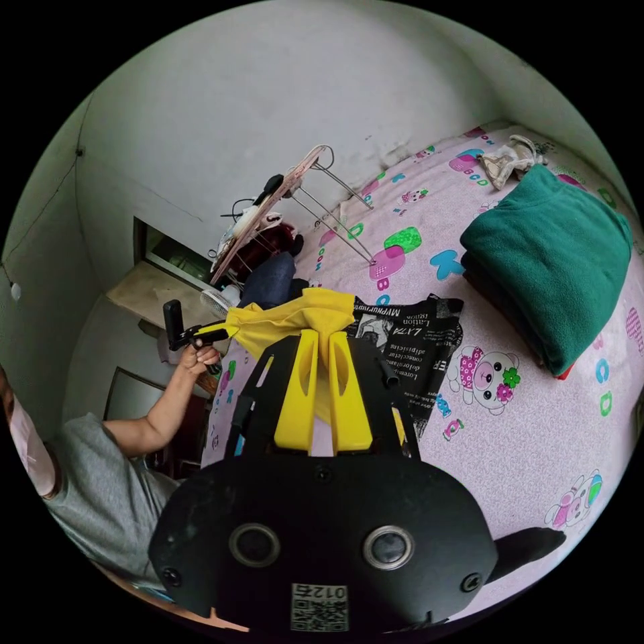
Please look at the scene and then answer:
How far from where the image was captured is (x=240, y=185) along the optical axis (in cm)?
84.7

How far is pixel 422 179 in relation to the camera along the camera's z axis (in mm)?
545

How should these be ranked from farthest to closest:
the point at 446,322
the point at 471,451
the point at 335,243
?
the point at 335,243 > the point at 446,322 > the point at 471,451

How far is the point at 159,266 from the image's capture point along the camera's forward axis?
1.601 m

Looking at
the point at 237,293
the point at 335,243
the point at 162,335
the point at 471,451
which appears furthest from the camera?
the point at 162,335

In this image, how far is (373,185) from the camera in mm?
770

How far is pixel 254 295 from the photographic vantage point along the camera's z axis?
557 mm

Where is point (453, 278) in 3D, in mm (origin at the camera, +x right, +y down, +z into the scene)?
(284, -110, 345)

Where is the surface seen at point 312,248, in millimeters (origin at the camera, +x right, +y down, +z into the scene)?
(-56, -396, 884)

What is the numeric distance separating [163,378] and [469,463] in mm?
3267

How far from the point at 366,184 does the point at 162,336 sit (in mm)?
2642

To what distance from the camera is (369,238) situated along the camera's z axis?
0.606m

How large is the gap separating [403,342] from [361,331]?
0.385ft

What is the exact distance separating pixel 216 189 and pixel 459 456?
151.1 centimetres

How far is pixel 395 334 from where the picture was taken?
0.385 metres

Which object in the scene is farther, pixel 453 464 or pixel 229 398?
pixel 229 398

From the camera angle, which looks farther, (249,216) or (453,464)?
(249,216)

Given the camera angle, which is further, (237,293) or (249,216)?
(237,293)

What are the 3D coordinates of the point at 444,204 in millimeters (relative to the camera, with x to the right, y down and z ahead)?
(370, -376, 430)

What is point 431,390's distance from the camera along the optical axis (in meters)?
0.277

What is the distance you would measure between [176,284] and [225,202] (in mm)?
1214

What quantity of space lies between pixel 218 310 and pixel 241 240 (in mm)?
431

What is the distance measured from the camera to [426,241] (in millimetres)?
432
